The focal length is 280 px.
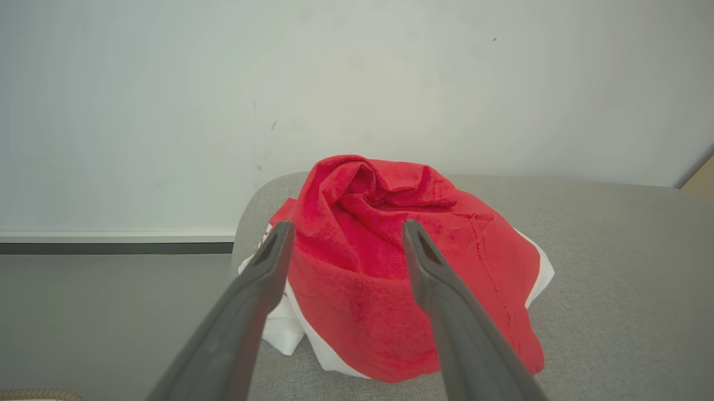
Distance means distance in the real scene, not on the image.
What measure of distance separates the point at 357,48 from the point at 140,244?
2.119 feet

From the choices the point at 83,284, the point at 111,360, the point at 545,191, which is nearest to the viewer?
the point at 545,191

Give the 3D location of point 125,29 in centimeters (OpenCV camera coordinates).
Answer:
(-33.8, -28.6, 37.4)

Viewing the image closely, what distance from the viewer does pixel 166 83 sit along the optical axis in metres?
0.427

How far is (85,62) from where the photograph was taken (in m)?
0.393

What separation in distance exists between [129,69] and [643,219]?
0.800 m

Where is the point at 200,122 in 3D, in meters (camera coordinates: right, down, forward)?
(-0.276, -0.180, 0.473)

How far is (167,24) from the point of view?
37.7cm

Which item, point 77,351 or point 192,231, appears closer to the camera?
point 77,351

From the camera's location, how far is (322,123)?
49.7 centimetres

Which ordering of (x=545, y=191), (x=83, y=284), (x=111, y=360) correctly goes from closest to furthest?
(x=545, y=191), (x=111, y=360), (x=83, y=284)

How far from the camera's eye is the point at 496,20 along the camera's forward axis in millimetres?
409

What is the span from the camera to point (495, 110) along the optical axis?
0.510m

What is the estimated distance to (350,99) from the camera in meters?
0.475

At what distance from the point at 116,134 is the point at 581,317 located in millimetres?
714

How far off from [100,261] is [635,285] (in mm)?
918

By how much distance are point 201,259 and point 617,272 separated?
2.410 feet

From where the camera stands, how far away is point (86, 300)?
1.713 ft

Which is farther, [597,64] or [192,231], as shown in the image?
[192,231]

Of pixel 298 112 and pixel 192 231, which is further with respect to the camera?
pixel 192 231

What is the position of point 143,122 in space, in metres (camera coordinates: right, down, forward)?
(-0.373, -0.177, 0.463)

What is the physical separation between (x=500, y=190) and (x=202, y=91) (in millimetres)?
494

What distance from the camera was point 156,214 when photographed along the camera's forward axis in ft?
1.942
